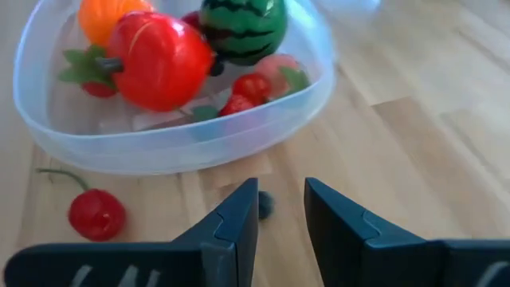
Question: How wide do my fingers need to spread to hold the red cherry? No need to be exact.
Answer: 27 millimetres.

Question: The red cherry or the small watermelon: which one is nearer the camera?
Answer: The red cherry.

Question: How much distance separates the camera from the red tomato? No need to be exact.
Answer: 136 millimetres.

